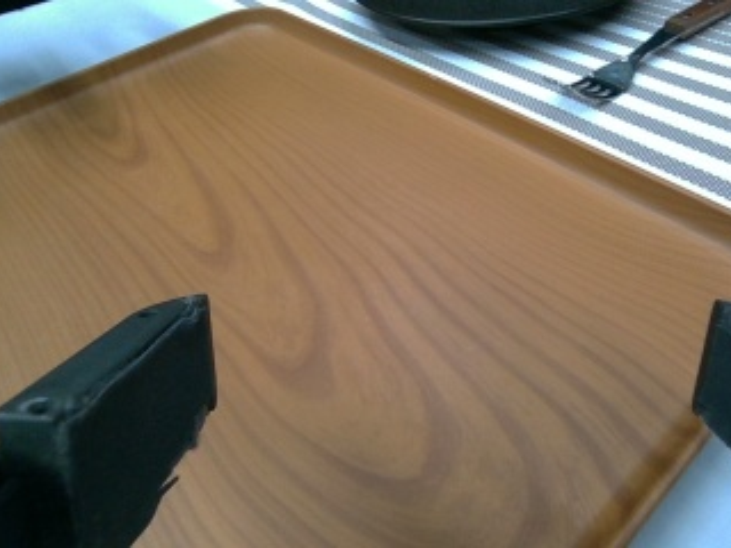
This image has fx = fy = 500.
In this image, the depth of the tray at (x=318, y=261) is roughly 7.9 in.
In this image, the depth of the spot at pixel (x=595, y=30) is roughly 11.8 in.
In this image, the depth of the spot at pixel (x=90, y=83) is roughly 13.1 in.
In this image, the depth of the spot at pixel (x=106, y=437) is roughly 2.5 in.
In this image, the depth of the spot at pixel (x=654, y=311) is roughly 6.3 in.
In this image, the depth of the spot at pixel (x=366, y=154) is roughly 9.6 in.
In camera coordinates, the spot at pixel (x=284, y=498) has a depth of 5.6 in.
